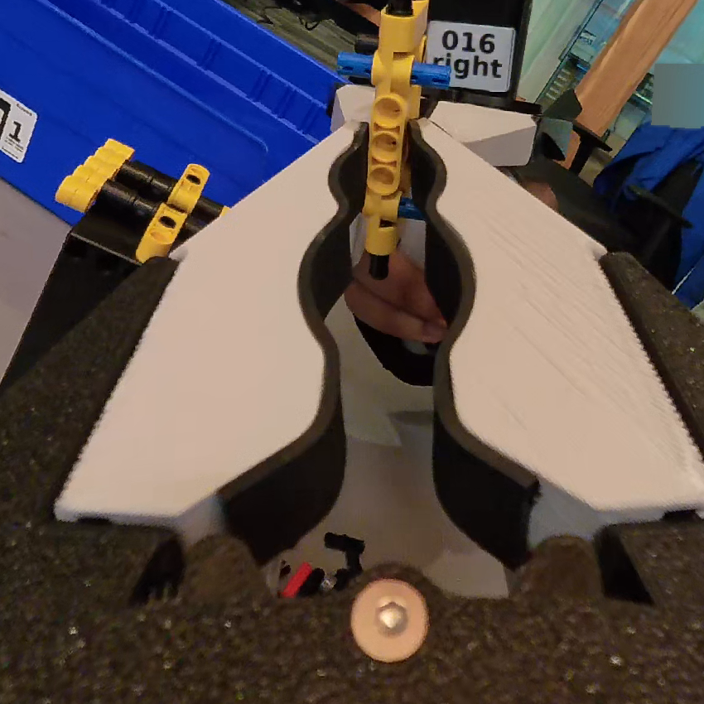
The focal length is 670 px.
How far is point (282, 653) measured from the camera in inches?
2.25

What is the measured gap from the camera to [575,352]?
0.266 ft

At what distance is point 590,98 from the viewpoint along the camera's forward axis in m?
2.52

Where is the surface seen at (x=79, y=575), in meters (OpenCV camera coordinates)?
(-0.023, 0.018, 0.066)

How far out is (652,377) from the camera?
0.255ft

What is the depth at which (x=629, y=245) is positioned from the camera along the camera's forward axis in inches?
77.89

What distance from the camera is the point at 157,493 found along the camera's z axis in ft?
0.23

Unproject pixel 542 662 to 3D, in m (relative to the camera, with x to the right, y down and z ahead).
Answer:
(0.015, 0.022, 0.056)

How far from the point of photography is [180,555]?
0.227 feet

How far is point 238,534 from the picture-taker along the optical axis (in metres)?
0.07

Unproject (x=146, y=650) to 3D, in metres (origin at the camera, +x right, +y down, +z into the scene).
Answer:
(-0.015, 0.021, 0.058)

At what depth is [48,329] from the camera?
18.5cm
